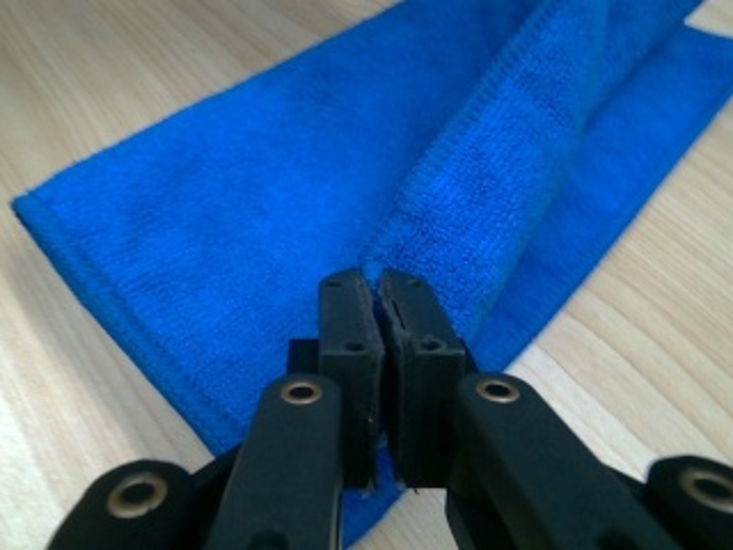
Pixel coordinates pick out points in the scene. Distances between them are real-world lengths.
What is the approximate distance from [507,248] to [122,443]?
11.1 centimetres

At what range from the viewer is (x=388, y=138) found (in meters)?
0.188

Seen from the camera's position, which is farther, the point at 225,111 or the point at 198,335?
the point at 225,111

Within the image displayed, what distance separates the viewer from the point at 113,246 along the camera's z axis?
0.449ft

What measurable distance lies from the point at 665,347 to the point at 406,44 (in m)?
0.153

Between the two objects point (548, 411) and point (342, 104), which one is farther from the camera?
point (342, 104)

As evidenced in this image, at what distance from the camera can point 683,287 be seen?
0.184 m

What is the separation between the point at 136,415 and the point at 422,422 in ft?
0.281

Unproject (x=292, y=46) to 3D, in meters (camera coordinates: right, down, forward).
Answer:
(-0.032, -0.097, 0.208)

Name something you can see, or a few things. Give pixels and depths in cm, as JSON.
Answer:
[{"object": "blue cloth", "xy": [303, 195], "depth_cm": 16.9}]

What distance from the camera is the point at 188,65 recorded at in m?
0.192

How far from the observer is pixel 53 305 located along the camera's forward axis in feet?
0.446

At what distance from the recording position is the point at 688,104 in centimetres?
23.2

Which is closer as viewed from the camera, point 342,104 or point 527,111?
point 527,111

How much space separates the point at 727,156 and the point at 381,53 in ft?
0.508

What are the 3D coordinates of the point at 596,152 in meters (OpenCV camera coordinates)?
(0.092, -0.049, 0.206)

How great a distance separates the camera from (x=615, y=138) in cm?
21.2

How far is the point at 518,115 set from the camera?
0.481ft
